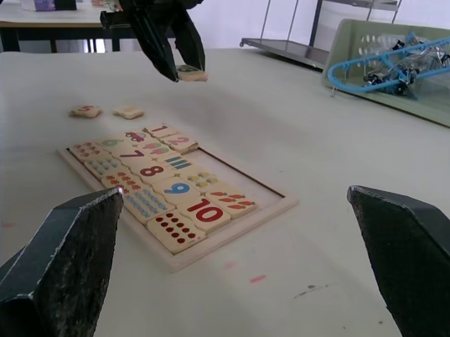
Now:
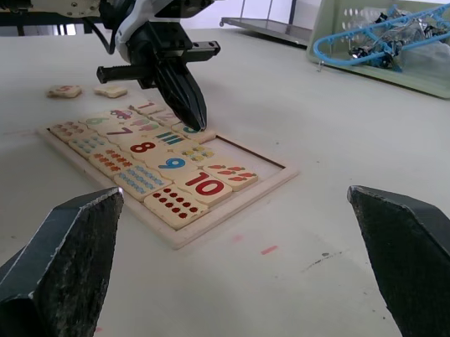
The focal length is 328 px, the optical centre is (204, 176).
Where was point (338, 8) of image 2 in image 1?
[354, 35]
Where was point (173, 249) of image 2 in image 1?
[169, 272]
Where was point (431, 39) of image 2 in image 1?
[447, 68]
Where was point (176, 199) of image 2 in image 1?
[176, 224]
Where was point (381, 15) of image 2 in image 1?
[399, 42]
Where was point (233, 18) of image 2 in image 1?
[253, 39]
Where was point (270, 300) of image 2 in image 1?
[252, 328]
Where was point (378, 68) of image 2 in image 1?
[392, 95]
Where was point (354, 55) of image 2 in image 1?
[369, 82]
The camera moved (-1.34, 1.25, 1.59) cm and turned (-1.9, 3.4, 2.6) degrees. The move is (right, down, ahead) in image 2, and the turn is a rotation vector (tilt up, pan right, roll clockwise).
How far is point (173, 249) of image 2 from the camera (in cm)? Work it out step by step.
Match in image 1: (169, 272)
Lens distortion: small
With the camera's turn undone = (169, 272) rotated by (1.9, -3.4, -2.6) degrees = (154, 263)
Disparity in x = 154 - 173 = -19 px
Pixels from centre = 154 - 204 = -50 px
Depth = (focal length * move right - pixels from centre * move ahead) / disparity = (328 * (-1.34) - (-50) * 1.59) / (-19) = (-439.52 - (-79.5)) / (-19) = -360.02 / (-19) = 18.9 cm
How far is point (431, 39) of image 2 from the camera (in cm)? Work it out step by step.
Match in image 1: (447, 68)
Lens distortion: too large to triangulate
Estimated depth ≈ 51.6 cm
